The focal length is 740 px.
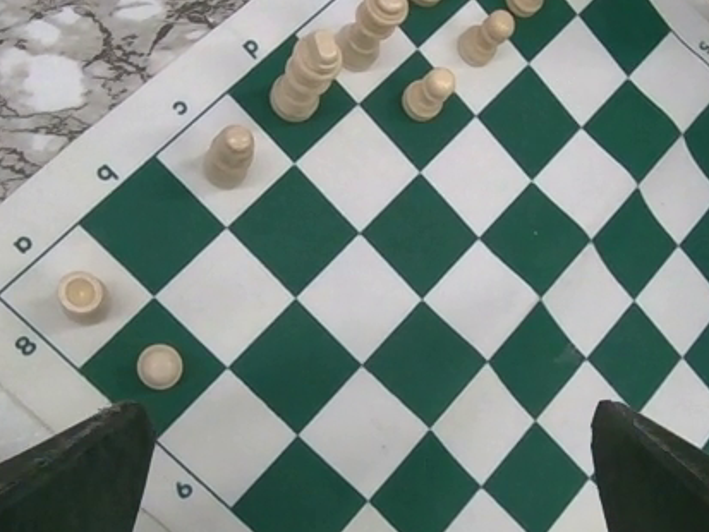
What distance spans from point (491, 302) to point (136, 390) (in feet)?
0.48

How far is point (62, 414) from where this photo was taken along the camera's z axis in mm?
262

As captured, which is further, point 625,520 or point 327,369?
point 327,369

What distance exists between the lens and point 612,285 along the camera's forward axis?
0.33 m

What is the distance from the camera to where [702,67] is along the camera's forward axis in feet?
1.17

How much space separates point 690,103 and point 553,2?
0.271ft

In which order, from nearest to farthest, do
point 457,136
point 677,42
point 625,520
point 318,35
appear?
point 625,520 < point 318,35 < point 457,136 < point 677,42

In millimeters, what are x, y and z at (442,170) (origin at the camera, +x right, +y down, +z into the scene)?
(37, -39, 313)

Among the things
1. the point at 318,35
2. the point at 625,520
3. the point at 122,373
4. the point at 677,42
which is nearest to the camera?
the point at 625,520

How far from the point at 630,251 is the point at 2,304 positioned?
10.13 inches

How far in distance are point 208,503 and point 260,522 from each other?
0.067 feet

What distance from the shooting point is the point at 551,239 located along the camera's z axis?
0.32 meters

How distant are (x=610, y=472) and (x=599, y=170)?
0.749ft

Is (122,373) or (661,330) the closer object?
(122,373)

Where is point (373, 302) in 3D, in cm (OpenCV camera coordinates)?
(0.8, 1.5, 29.8)

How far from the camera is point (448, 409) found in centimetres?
30.0

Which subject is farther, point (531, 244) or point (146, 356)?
point (531, 244)

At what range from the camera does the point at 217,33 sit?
0.29 m

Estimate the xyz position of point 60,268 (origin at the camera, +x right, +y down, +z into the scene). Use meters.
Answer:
(-0.103, 0.001, 0.269)

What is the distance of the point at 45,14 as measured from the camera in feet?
0.92

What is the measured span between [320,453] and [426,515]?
2.02 inches

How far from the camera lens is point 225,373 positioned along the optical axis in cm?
27.9

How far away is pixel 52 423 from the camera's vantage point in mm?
261
